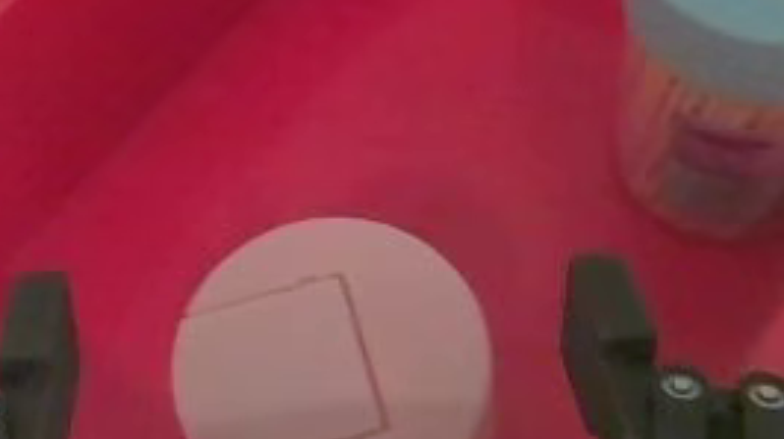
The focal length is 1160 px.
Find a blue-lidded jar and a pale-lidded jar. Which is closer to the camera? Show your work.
Blue-lidded jar: pixel (767, 7), depth ≈ 20.3 cm
Pale-lidded jar: pixel (328, 381), depth ≈ 17.7 cm
Depths: 17.7 < 20.3
Closer to the camera: pale-lidded jar
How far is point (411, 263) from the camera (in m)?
0.186
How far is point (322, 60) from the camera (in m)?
0.315
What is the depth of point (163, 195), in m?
0.301
